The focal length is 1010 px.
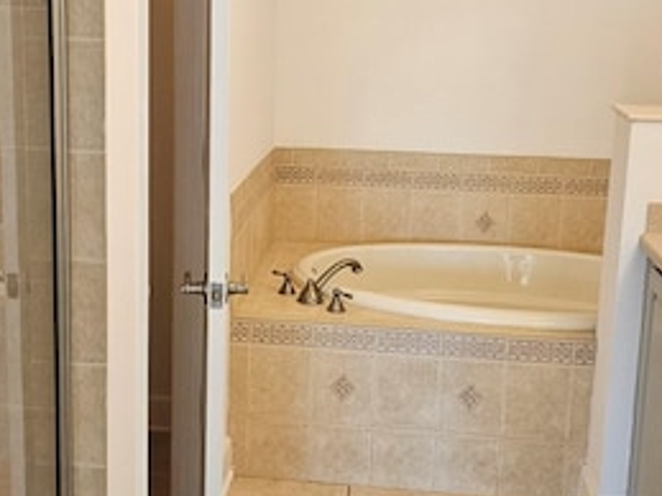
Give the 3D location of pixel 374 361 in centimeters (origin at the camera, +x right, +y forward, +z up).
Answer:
(14, 328, -36)

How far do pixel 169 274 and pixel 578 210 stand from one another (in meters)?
1.72

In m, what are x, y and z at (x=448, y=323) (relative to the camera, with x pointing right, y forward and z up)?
(0.38, 3.30, -0.24)

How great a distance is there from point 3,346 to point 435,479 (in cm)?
192

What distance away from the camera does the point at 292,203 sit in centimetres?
422

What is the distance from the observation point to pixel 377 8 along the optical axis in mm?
4054

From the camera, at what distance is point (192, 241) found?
2.91 meters

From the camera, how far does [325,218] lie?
422 centimetres

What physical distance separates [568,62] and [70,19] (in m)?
2.77

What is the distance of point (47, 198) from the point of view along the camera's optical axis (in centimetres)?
176

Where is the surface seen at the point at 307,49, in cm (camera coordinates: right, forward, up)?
(-10, 411, 82)

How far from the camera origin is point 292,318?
3.28 m

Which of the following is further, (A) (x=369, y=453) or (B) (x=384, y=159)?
(B) (x=384, y=159)

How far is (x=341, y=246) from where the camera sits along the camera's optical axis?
162 inches

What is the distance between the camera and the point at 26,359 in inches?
71.1

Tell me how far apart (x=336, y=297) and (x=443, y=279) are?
901mm

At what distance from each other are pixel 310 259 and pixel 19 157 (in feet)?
7.22

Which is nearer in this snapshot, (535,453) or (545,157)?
(535,453)

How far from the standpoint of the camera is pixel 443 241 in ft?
13.9

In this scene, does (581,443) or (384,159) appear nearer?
(581,443)

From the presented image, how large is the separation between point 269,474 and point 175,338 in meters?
0.63
